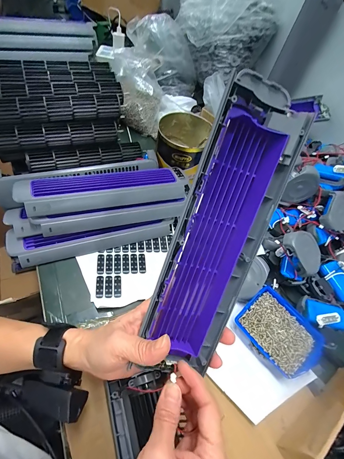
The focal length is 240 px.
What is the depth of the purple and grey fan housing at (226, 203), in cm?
22.0
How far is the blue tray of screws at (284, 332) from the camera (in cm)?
36.3
